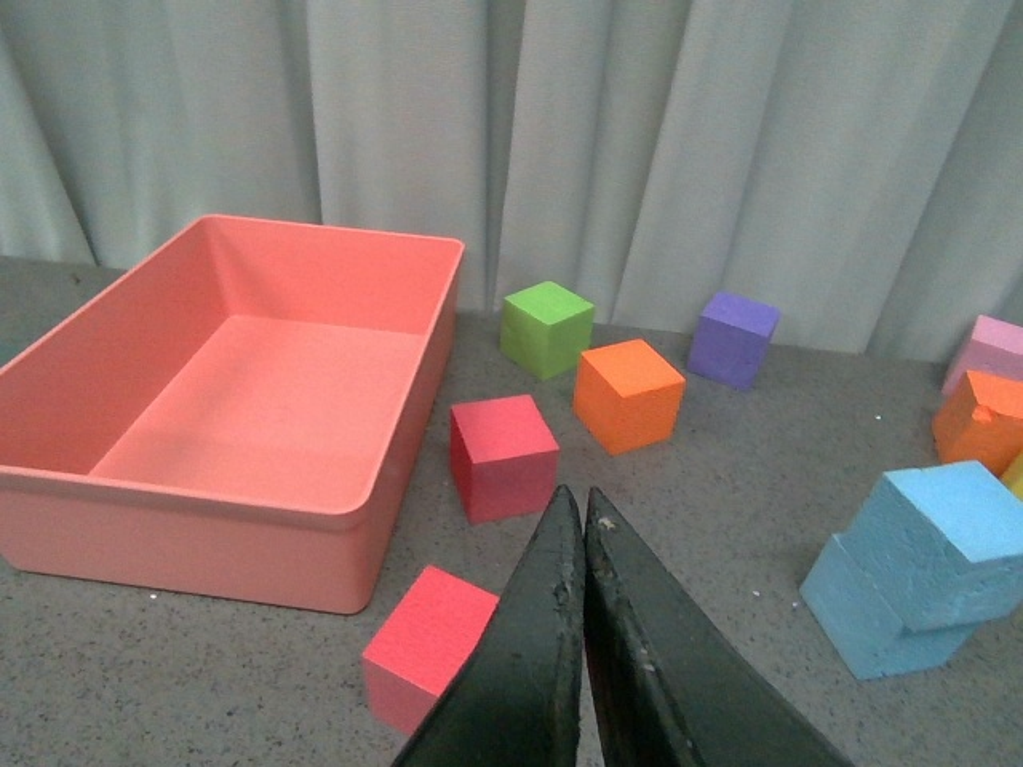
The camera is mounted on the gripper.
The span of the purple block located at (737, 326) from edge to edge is 6.2 cm.
